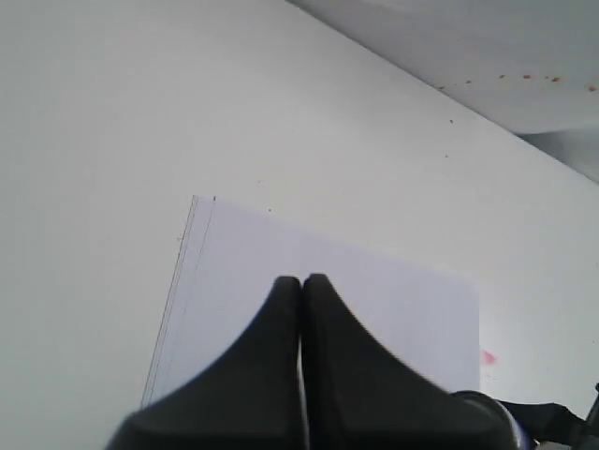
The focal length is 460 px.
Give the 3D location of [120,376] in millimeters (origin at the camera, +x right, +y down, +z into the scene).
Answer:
(-118, 114, 310)

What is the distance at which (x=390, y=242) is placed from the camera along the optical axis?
1.515ft

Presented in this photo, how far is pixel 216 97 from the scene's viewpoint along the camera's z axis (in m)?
0.410

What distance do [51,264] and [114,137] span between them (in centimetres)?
10.5

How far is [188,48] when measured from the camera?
41.1 cm

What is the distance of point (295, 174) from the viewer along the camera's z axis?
427mm

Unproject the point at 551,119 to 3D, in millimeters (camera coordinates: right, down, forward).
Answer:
(331, -111, 607)

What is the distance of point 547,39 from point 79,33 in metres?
0.447

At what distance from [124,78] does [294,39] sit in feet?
0.607

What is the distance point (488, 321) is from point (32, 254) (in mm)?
432

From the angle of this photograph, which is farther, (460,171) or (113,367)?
(460,171)

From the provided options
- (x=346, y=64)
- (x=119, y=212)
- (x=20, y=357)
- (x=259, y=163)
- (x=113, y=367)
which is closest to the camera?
(x=20, y=357)

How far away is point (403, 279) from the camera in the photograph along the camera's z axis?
45.6 centimetres

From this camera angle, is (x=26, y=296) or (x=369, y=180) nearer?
(x=26, y=296)

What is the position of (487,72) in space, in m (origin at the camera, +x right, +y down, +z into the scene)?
(0.227, -0.157, 0.556)

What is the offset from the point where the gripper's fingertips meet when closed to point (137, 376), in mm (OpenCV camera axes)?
(-110, 84, 195)

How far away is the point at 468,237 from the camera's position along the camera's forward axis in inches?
20.52

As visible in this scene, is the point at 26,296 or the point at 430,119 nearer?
the point at 26,296

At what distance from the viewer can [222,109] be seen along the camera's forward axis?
409 mm

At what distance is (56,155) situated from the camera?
0.330 meters

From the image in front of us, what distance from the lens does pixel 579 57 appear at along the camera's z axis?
492 mm

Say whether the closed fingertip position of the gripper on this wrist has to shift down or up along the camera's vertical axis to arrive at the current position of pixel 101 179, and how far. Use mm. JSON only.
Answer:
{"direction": "up", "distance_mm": 50}

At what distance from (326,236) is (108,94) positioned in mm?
218

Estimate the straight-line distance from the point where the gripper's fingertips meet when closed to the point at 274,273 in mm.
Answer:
270

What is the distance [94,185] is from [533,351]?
0.481 meters

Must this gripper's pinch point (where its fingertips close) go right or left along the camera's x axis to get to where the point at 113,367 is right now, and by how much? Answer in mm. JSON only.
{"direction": "left", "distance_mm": 124}

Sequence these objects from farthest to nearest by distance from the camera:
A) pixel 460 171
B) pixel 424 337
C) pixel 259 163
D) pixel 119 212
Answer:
pixel 460 171
pixel 424 337
pixel 259 163
pixel 119 212
